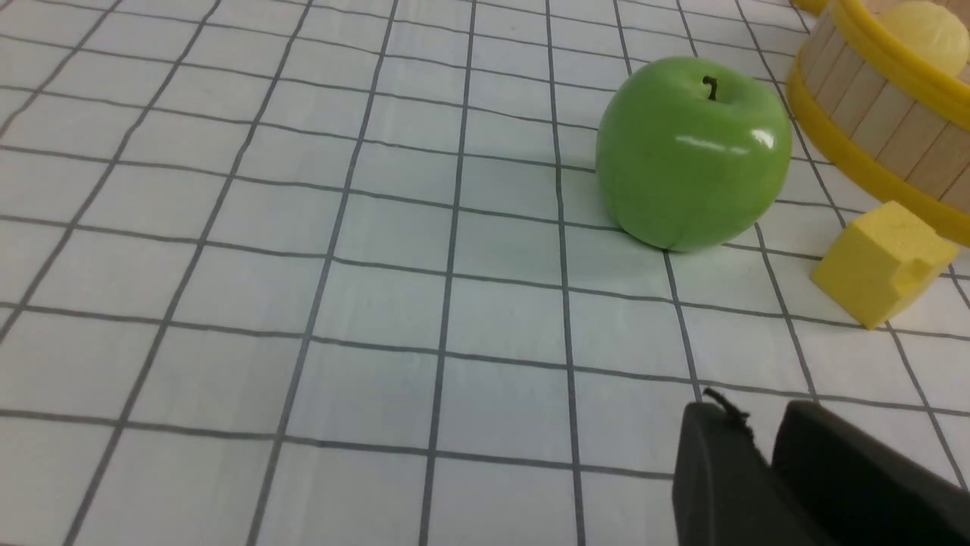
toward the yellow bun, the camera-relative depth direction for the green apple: farther
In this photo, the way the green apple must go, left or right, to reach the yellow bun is right.
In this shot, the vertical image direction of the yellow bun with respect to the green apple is up.
